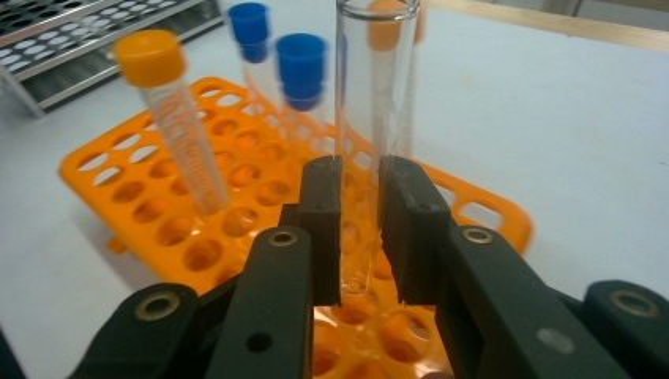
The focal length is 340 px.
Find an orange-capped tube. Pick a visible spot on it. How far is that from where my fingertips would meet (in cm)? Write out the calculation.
Where the fingertips would meet: pixel (360, 215), depth ≈ 11.2 cm
Orange-capped tube: pixel (147, 51), depth ≈ 10.9 cm
Forward = object depth − fingertip depth = 10.9 − 11.2 = -0.3 cm
Right of the fingertips ≈ -6.8 cm
Down from the fingertips ≈ -5.3 cm
Total distance = √(forward² + right² + down²) = √((-0.3)² + (-6.8)² + (-5.3)²) = 8.6 cm
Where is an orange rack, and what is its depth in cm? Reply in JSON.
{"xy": [377, 341], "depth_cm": 12.3}
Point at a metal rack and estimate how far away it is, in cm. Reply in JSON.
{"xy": [79, 37], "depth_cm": 34.6}
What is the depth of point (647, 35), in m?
0.376
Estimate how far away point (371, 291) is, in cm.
13.7
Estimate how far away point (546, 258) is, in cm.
18.9
